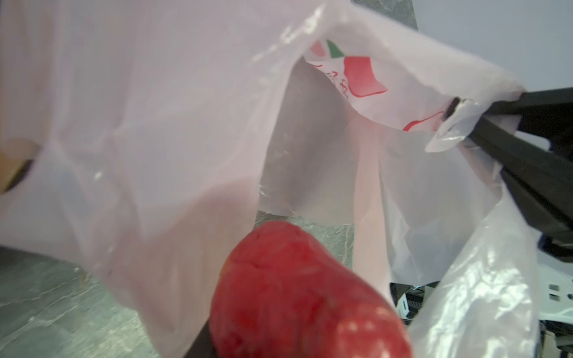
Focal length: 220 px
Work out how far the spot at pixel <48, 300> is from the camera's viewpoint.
15 centimetres
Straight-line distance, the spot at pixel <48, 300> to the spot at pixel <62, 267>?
2 centimetres
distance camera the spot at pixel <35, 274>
15 centimetres
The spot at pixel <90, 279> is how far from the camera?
16 centimetres
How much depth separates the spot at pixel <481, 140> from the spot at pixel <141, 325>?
6 centimetres
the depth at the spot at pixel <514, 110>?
12 centimetres
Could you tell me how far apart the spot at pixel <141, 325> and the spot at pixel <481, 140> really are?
27 centimetres
